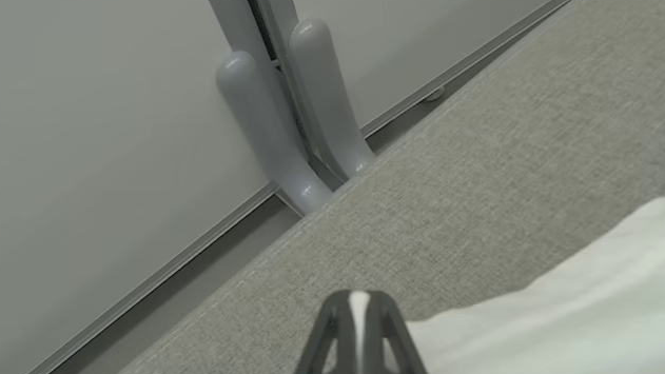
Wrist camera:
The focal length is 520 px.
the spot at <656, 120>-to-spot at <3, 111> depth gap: 6.9 inches.
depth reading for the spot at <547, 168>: 7.5 inches.
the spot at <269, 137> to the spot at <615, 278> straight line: 14.9 inches.
